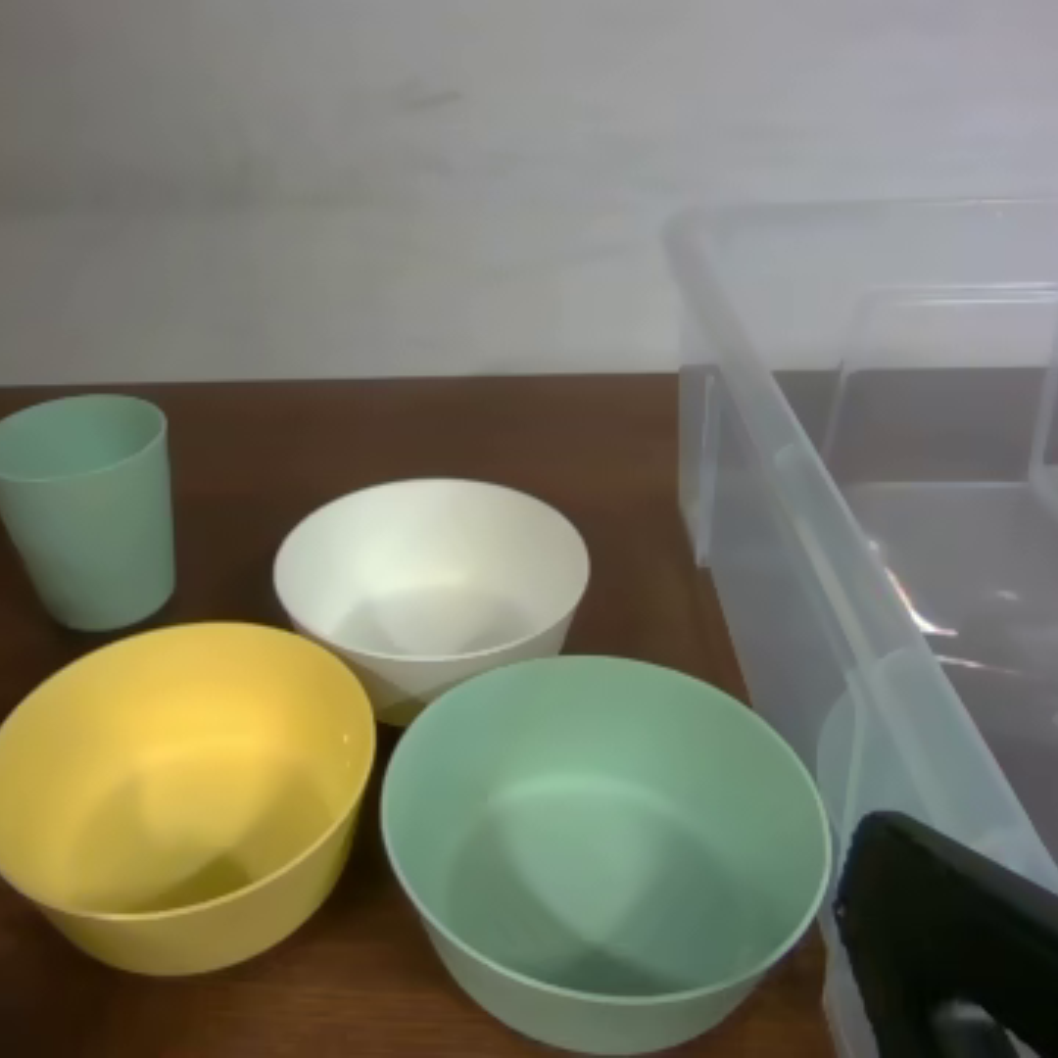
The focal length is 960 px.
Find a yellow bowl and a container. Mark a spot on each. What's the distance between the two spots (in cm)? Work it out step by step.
Yellow bowl: at (180, 759), depth ≈ 31.5 cm
Container: at (606, 836), depth ≈ 30.5 cm
Difference in the image plane ≈ 14.0 cm
Depth difference = 31.5 - 30.5 = 1.0 cm
Total distance = √(difference in the image plane² + depth difference²) = √(14.0² + 1.0²) = 14.0 cm
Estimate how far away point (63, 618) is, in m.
0.414
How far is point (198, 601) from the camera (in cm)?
43.2
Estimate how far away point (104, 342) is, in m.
0.637
